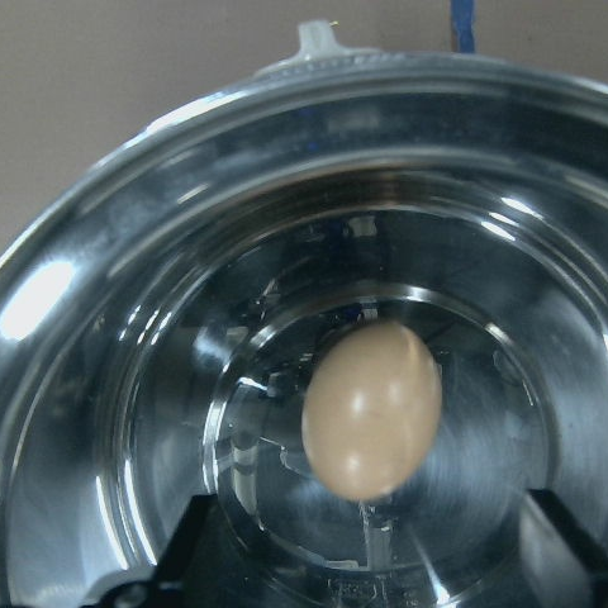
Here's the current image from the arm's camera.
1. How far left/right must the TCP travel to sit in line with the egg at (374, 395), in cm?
0.4 centimetres right.
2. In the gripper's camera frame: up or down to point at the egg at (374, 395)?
Up.
